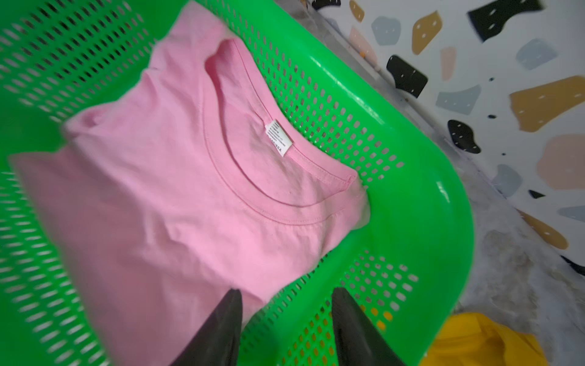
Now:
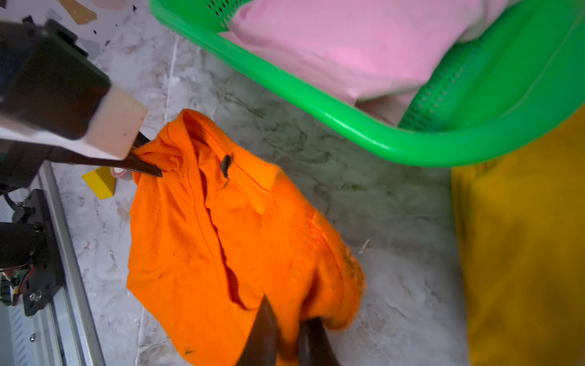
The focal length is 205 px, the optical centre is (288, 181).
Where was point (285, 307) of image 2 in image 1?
moved
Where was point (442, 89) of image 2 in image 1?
[284, 302]
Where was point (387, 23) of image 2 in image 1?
[240, 232]
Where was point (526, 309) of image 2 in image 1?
out of view
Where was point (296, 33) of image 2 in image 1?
[148, 191]
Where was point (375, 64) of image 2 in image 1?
[218, 283]
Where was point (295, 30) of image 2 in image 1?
[147, 185]
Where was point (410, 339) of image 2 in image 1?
out of view
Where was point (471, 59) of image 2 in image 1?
[312, 277]
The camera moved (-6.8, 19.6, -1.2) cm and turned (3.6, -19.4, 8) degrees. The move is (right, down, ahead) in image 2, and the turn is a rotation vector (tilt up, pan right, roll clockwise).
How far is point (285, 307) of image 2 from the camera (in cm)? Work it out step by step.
Same point in image 1: it moved, so can't triangulate
Estimated depth ≈ 7.1 cm
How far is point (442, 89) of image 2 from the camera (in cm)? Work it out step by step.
Same point in image 1: (284, 302)
Lens distortion: small, but non-square pixels can throw off triangulation
Estimated depth ≈ 19.2 cm
